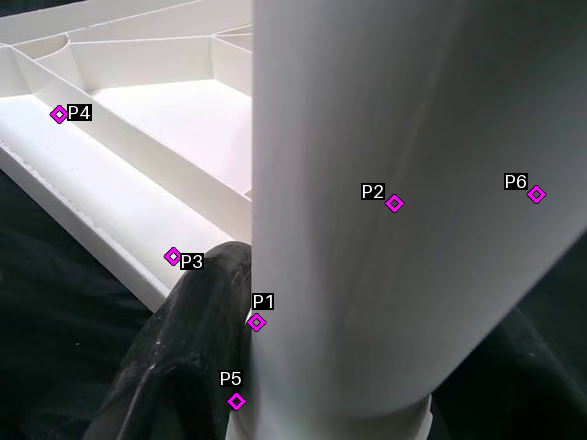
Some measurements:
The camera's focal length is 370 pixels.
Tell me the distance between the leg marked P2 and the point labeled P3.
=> 4.5 inches.
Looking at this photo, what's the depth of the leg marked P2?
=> 2.0 inches.
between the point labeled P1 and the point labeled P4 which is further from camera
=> The point labeled P4.
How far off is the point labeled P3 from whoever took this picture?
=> 5.7 inches.
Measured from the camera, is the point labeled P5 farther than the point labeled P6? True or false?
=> True.
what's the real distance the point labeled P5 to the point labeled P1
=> 0.8 inches.
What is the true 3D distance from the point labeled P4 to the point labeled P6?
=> 9.5 inches.
